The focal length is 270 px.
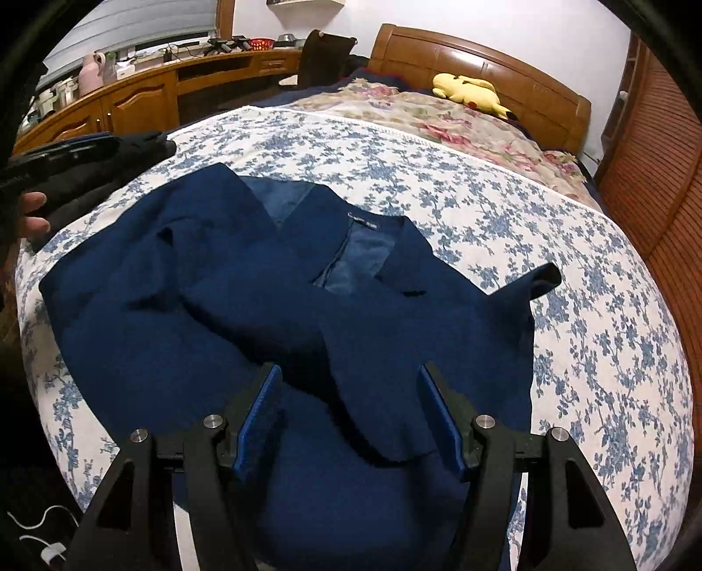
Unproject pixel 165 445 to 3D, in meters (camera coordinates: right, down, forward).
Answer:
(-0.055, 0.045, 0.058)

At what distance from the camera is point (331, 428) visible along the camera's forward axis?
138 millimetres

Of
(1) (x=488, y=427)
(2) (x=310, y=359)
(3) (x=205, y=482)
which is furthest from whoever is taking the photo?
(2) (x=310, y=359)

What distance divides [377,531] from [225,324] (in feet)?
0.465

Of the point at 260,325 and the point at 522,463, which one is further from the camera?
the point at 260,325

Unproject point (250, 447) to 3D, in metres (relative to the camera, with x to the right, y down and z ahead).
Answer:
(-0.030, 0.045, 0.068)

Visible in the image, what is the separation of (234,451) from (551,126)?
79.49 inches

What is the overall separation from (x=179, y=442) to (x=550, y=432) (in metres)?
0.112

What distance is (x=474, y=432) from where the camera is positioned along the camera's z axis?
6.9 cm

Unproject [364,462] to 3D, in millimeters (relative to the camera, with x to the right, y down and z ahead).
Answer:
(6, 90, 128)

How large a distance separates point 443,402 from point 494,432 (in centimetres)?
2.2

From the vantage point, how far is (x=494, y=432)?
0.066 metres

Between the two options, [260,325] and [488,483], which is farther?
[260,325]

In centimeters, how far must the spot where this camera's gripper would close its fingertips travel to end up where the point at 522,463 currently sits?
8.7

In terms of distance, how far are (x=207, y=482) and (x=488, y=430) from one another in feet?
0.250

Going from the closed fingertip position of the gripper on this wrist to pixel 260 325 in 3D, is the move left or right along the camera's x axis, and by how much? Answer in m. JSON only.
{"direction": "left", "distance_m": 0.052}

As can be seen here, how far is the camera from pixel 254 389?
0.090 meters

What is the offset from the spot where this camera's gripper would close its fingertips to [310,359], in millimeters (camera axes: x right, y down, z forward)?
(-23, -1, 13)

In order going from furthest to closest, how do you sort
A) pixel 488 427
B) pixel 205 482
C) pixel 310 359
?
pixel 310 359, pixel 488 427, pixel 205 482

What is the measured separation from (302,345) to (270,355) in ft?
0.070

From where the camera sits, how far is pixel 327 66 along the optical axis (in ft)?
4.044

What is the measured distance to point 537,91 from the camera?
3.642ft

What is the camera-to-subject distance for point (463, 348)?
174 millimetres

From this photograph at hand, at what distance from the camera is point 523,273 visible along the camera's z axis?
28.9 cm

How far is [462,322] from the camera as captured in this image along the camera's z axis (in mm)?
188

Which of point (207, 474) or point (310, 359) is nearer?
point (207, 474)
